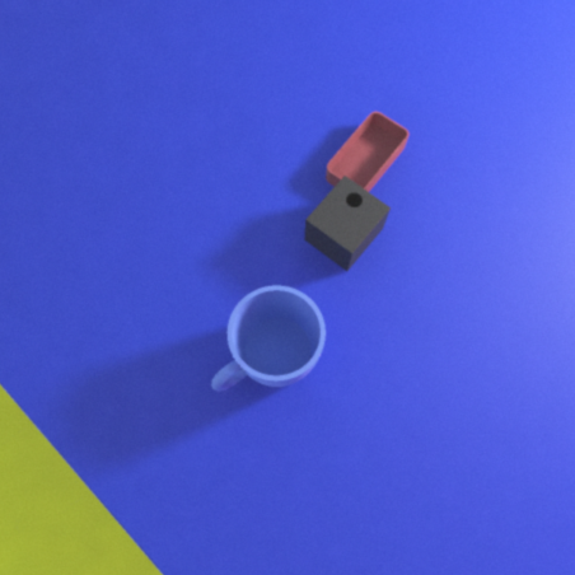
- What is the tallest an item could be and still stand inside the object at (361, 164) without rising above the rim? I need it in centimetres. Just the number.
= 2
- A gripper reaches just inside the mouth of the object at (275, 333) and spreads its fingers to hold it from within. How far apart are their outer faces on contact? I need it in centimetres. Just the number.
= 7
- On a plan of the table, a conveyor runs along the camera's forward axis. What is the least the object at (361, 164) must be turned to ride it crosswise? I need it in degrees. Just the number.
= 52
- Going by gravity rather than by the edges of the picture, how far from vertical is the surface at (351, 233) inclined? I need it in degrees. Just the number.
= 90
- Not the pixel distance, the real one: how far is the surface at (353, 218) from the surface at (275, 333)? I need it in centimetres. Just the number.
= 13
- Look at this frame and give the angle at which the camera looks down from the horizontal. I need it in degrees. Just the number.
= 71
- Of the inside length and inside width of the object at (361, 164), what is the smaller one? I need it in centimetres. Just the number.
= 4
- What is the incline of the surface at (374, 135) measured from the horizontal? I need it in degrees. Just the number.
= 0
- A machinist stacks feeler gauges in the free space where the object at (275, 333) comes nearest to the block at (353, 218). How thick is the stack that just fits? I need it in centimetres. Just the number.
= 6
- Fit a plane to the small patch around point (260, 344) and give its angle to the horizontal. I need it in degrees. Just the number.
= 0
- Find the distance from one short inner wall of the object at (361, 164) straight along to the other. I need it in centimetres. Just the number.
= 9
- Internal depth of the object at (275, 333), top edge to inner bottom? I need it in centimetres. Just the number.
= 7
